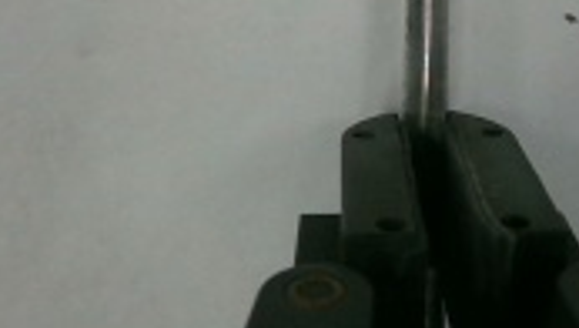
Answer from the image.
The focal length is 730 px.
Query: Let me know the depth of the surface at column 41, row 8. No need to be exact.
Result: It's roughly 11 cm from the lens.
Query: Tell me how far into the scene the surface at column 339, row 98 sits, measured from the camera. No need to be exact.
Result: It's 11 cm away.
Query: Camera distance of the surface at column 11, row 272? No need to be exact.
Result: 12 cm.
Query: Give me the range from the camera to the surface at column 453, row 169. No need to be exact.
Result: The depth is 9 cm.
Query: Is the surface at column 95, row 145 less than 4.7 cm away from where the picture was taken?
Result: no
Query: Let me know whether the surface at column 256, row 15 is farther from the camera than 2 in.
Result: yes
